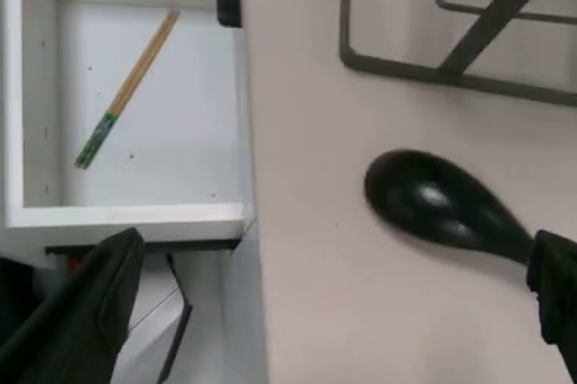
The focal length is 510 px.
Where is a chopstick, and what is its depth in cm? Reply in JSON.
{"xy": [128, 86], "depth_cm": 60.5}
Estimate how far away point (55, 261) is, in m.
0.61
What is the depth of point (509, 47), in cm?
22.0
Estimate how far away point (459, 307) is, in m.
0.21
